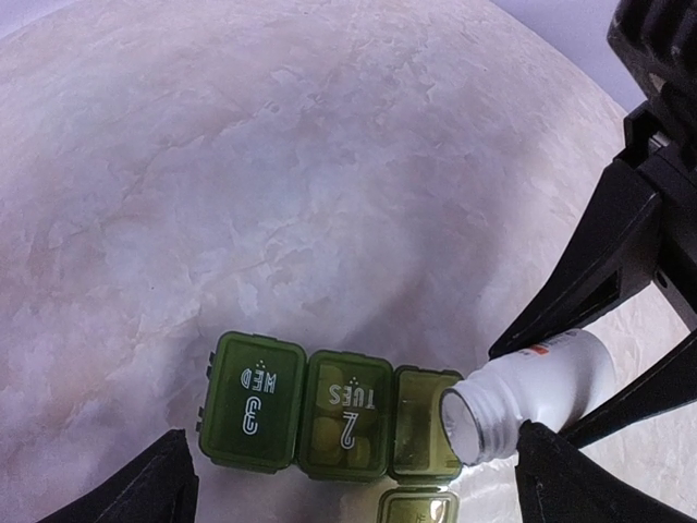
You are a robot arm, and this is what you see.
the white bottle seen at column 552, row 381 in-plane gripper correction: 0.06 m to the right, 0.01 m up
end effector to the white bottle seen at column 552, row 381 axial: 0.01 m
